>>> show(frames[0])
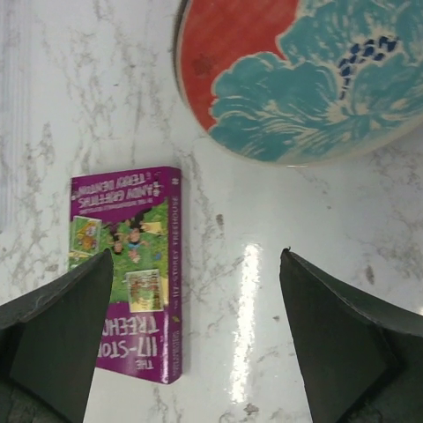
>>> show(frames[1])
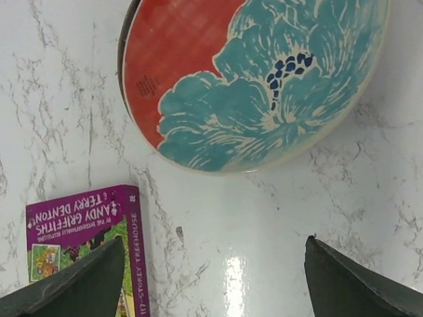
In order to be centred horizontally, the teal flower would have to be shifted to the left.
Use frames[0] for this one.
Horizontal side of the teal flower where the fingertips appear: left
